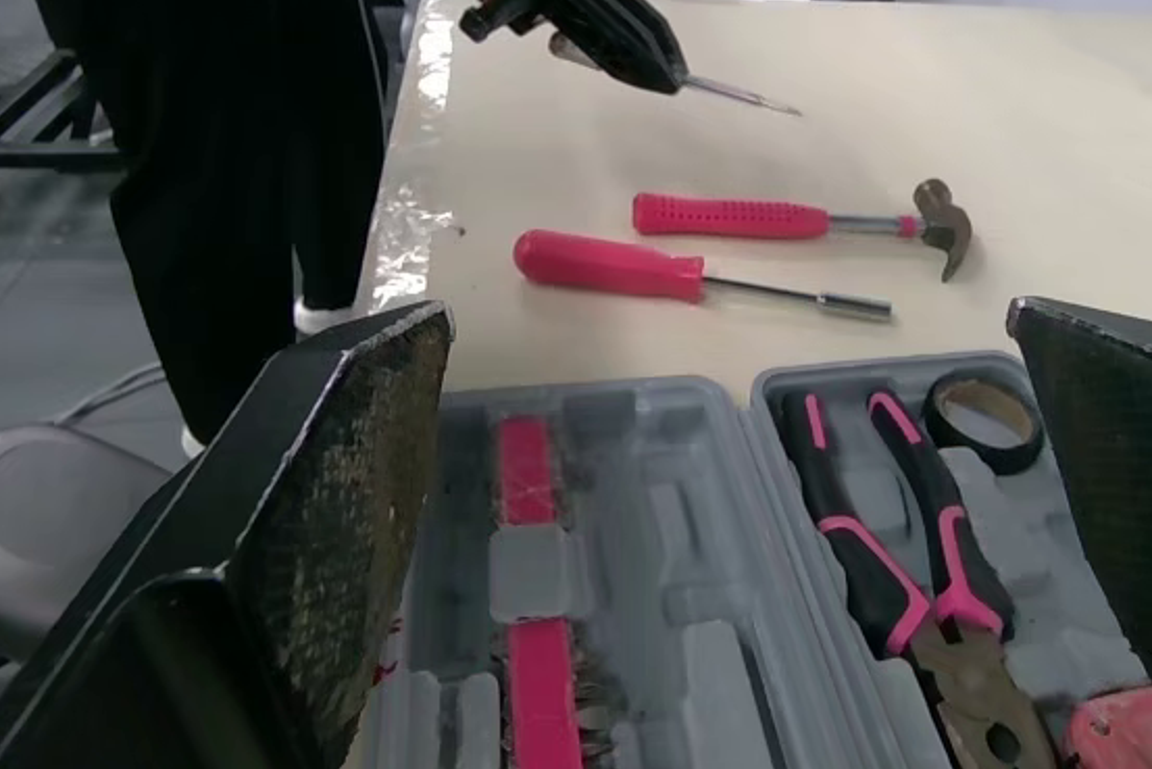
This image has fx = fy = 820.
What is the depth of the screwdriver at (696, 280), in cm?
37.2
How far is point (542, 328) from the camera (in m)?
0.351
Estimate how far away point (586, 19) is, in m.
0.381
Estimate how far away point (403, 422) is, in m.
0.084
